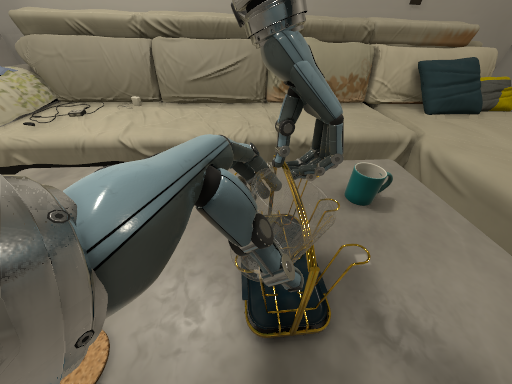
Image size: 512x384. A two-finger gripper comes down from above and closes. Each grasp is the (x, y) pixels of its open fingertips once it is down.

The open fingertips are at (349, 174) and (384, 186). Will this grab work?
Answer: Yes

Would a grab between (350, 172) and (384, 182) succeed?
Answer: Yes

